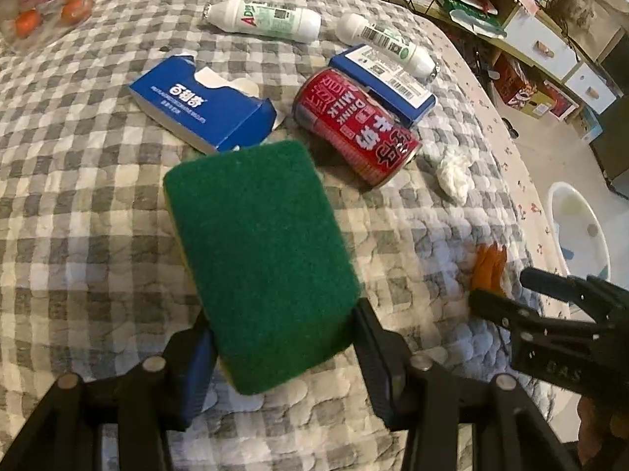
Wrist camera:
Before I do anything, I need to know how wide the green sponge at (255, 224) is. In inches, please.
Approx. 2.1 inches.
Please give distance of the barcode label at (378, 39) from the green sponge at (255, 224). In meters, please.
Approx. 0.261 meters.
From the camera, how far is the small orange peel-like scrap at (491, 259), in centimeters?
Approx. 18.7 centimeters.
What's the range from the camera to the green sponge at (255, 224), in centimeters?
Approx. 10.2 centimeters.
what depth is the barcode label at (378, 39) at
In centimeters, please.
Approx. 25.0 centimeters.
